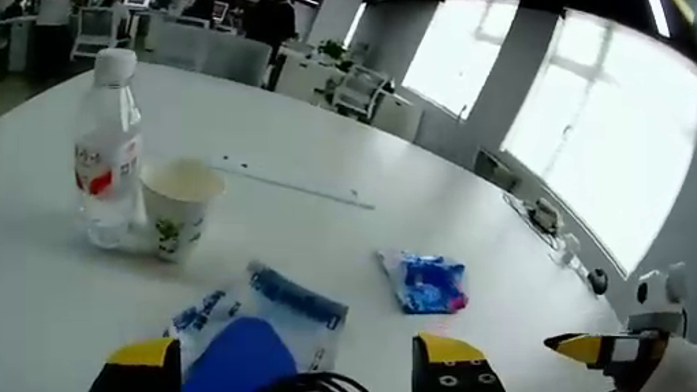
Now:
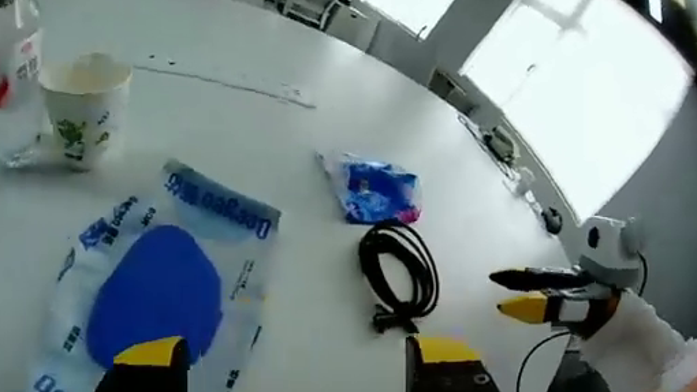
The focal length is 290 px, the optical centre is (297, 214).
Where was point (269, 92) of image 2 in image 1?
[331, 195]
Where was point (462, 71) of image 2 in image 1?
[503, 147]
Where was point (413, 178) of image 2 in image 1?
[462, 267]
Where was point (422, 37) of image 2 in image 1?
[464, 117]
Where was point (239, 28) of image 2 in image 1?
[298, 128]
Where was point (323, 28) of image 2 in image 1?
[370, 118]
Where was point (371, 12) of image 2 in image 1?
[414, 98]
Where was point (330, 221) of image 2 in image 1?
[389, 313]
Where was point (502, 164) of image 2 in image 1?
[546, 236]
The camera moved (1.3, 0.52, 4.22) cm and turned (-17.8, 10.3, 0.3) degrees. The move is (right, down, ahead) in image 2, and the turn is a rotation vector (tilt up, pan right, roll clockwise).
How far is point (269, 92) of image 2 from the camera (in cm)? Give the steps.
Match in image 1: (331, 195)
Lens distortion: too large to triangulate
Depth by eye ≈ 39.7 cm
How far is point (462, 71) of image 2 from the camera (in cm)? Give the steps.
Match in image 1: (503, 147)
Lens distortion: too large to triangulate
Depth by eye ≈ 215.6 cm
